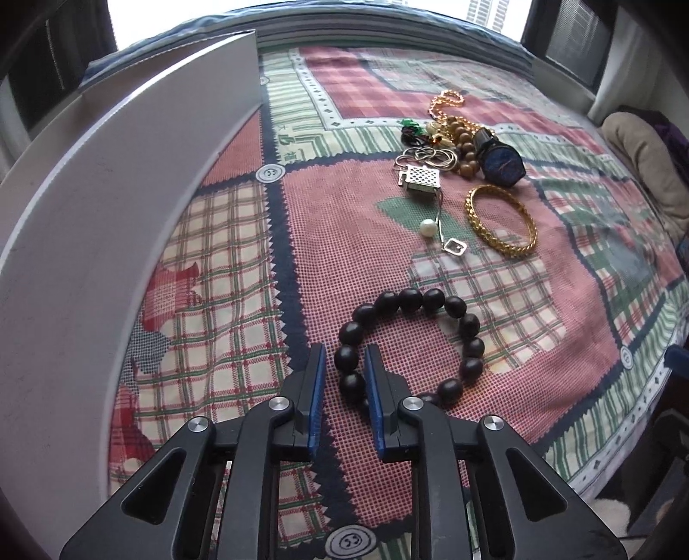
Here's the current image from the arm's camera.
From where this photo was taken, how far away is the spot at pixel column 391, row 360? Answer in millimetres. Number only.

125

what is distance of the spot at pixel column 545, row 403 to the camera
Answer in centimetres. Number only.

11

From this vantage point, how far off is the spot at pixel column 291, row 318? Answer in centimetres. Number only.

13

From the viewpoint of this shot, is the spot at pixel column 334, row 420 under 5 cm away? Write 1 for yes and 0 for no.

0

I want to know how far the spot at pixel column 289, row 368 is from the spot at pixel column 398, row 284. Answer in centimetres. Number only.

7

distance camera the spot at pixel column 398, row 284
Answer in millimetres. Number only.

147

